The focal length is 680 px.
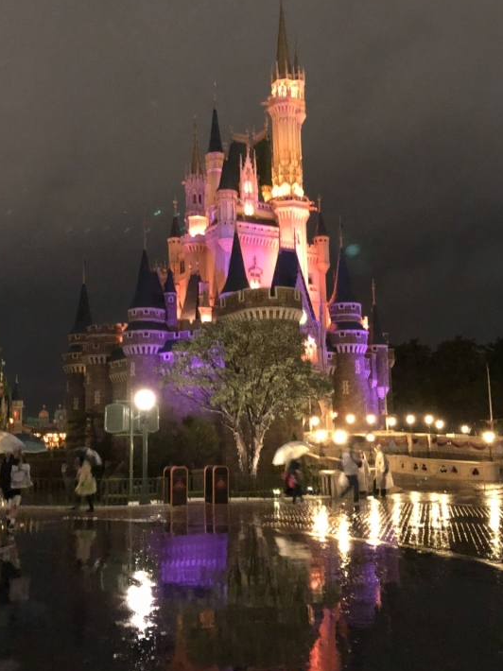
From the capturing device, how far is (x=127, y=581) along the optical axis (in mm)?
9083

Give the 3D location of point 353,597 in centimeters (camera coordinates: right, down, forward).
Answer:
(120, 310, 802)

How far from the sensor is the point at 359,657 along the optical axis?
230 inches

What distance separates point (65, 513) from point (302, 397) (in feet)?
63.0

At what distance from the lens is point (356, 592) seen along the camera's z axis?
8314 mm

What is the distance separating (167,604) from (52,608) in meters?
1.29

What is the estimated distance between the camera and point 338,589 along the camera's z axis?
27.9ft

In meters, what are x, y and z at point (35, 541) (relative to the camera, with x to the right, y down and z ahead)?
(-4.14, 3.94, 12.99)

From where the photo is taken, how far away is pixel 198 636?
649 cm

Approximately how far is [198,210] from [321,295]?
1670 centimetres

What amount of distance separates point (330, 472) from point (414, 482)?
4.72 m

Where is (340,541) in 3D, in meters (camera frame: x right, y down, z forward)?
(1.66, 3.81, 12.59)

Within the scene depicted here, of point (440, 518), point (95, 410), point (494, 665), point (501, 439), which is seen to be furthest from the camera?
point (95, 410)

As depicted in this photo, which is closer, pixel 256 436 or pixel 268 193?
pixel 256 436

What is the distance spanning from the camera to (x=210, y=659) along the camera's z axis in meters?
5.83

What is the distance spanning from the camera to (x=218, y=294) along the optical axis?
61618mm

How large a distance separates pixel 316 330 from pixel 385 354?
13912 mm

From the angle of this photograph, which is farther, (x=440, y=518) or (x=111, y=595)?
(x=440, y=518)

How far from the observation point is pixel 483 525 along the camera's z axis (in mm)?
14141

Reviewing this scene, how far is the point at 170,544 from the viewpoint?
12411 mm

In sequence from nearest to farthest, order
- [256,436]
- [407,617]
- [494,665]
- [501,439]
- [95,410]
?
[494,665]
[407,617]
[256,436]
[501,439]
[95,410]

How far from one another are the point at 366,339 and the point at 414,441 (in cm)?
2102

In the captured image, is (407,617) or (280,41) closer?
(407,617)
